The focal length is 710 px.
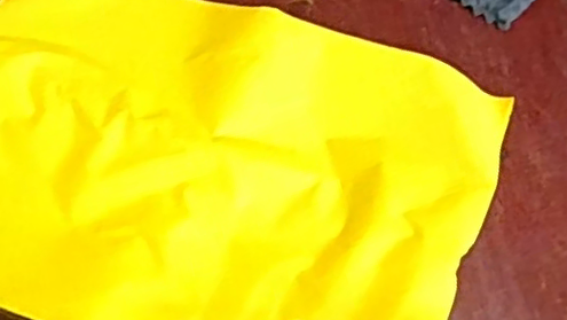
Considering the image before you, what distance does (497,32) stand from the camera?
0.562 metres

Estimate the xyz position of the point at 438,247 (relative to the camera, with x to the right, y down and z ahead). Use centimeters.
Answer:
(8.9, 5.1, 42.0)

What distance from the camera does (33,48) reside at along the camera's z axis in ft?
1.521

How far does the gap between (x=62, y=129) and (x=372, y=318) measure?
0.223 m

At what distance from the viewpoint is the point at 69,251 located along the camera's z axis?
39.8 centimetres

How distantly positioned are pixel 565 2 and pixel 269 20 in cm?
23.8

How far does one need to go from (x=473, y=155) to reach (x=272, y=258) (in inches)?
5.65

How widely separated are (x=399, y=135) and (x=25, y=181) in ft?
0.772

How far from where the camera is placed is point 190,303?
395mm

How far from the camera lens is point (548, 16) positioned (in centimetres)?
57.0

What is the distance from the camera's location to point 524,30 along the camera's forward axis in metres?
0.564

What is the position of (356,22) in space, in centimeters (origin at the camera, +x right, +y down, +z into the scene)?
(5.4, -10.3, 55.4)

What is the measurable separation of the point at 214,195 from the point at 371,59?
0.143 m

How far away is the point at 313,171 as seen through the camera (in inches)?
17.77

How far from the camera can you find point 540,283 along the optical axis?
0.457m

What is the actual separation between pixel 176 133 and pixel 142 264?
0.299 feet

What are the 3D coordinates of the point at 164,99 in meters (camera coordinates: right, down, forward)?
(-0.078, -0.039, 0.459)

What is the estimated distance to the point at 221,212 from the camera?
42.9 centimetres
